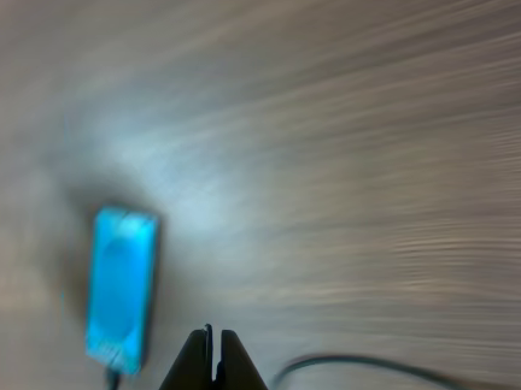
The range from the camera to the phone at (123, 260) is 35 centimeters.
